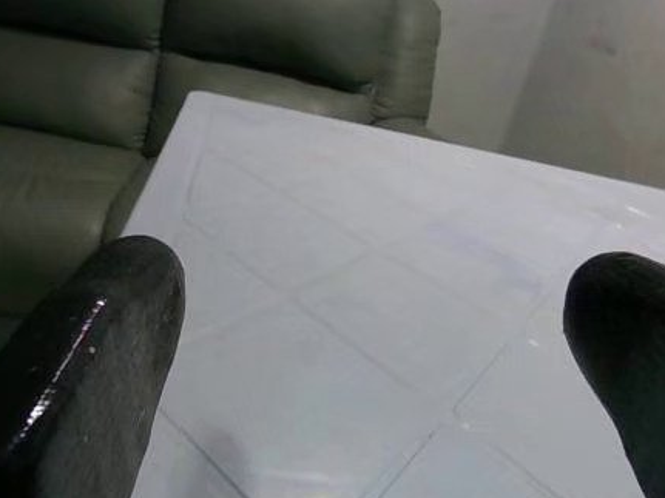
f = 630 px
Out of pixel x=480, y=253 and pixel x=645, y=330, closest to the camera is pixel x=645, y=330.
Of the two, pixel x=557, y=264 and pixel x=386, y=497, the farther is pixel x=557, y=264.
In the depth comparison of pixel x=664, y=339 and pixel x=215, y=158, the closer one is pixel x=664, y=339.
The camera depth at pixel x=421, y=148 is 78.4 cm.
